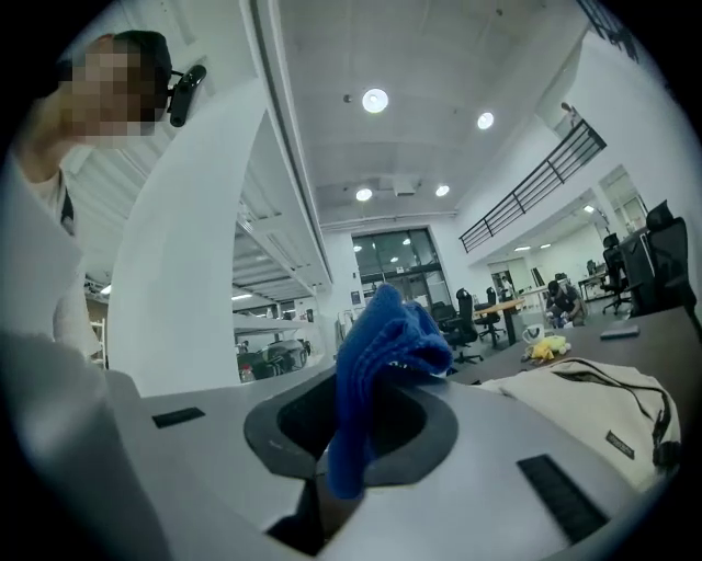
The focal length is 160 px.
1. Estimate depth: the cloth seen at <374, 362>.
8 cm
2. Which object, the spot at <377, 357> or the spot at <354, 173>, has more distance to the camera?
The spot at <354, 173>
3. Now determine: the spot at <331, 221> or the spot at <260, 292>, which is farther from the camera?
The spot at <331, 221>
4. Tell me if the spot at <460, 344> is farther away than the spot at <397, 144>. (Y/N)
N
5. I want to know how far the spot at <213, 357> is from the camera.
25 cm
